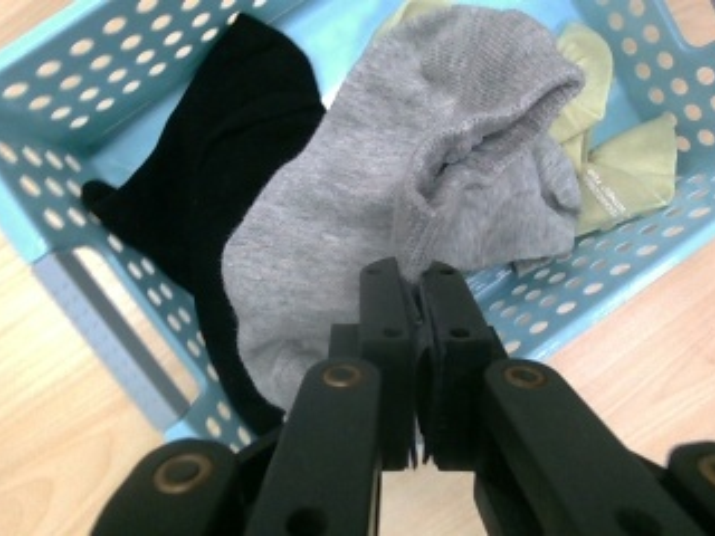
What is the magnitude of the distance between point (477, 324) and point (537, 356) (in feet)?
0.428

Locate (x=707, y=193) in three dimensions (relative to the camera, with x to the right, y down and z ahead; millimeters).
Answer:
(165, -35, 226)

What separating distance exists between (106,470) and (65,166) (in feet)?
0.545

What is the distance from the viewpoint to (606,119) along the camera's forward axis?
0.898 feet

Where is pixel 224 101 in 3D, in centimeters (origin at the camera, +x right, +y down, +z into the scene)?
(-6.6, -8.3, 24.2)

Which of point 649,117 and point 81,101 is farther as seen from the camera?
point 649,117

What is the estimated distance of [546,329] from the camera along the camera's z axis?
0.208 metres

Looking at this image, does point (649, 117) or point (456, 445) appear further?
point (649, 117)

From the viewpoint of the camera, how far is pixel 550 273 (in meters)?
0.250

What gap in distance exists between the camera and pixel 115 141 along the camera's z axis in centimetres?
24.9

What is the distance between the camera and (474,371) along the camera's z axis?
79 millimetres

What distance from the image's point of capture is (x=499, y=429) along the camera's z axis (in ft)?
0.215

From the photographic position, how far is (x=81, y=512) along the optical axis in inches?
10.61

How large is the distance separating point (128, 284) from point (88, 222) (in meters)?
0.032

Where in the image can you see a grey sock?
[412, 168]

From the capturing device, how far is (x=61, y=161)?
0.729 feet

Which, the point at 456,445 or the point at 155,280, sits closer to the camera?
the point at 456,445

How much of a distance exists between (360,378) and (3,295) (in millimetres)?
262
